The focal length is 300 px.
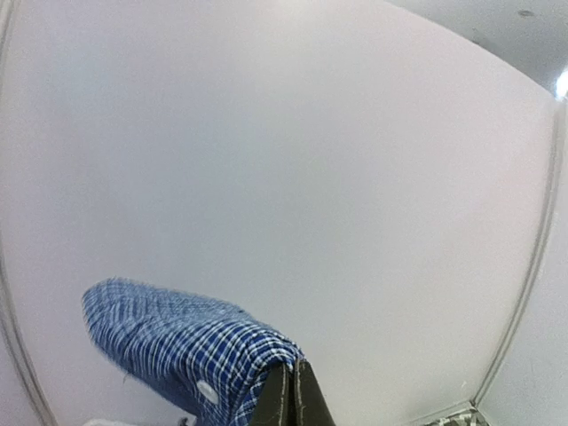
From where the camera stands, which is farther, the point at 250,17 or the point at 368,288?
the point at 368,288

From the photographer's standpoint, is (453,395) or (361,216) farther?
(453,395)

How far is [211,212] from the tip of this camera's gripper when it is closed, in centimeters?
35.0

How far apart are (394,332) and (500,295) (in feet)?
1.154

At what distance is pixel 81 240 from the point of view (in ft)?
1.237

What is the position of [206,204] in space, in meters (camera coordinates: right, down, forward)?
(-0.118, -0.021, 0.414)

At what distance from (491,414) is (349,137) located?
0.943 meters

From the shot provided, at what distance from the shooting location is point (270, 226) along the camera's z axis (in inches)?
17.51

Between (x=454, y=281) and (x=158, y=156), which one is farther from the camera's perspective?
(x=454, y=281)

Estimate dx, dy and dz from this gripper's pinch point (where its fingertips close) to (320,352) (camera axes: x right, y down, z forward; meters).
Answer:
(0.057, 0.197, 0.429)

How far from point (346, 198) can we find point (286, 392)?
41.0cm

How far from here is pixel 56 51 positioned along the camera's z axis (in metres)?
0.301

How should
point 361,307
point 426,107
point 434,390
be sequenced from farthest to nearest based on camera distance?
1. point 434,390
2. point 361,307
3. point 426,107

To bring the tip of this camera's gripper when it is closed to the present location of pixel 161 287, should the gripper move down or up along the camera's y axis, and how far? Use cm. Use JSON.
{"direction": "down", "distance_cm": 5.1}

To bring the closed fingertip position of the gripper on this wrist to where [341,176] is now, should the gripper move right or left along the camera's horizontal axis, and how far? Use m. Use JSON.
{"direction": "right", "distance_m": 0.079}

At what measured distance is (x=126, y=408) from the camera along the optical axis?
455 millimetres

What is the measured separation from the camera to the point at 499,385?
0.662 meters

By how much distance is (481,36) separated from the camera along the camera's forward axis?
792mm

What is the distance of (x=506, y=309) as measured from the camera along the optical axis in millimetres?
663

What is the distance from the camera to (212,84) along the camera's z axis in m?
0.377

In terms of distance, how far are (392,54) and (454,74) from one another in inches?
5.74

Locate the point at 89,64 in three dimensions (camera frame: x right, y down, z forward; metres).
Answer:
(-0.287, -0.221, 0.323)

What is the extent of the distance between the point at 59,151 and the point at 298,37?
391mm

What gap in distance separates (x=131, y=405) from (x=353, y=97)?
69.0 centimetres

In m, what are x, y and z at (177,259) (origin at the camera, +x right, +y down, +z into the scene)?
(-0.167, 0.060, 0.421)

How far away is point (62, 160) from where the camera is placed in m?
0.344

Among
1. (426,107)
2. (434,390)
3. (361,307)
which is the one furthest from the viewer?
(434,390)
